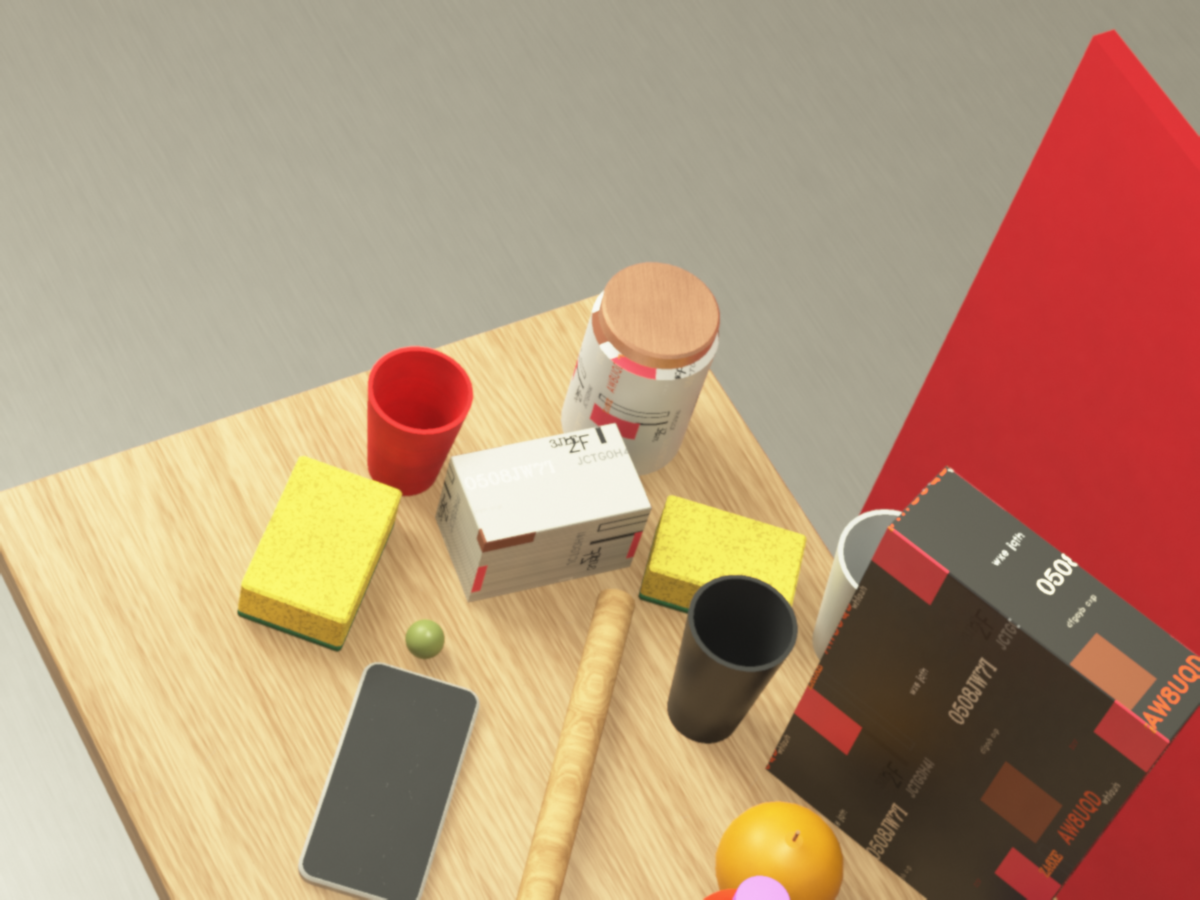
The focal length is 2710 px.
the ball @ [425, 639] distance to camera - 1.7 m
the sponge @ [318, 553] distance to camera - 1.7 m
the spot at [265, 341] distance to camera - 2.9 m
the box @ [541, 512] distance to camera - 1.7 m
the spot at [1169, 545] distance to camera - 2.1 m
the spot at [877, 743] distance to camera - 1.6 m
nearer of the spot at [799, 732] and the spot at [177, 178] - the spot at [799, 732]
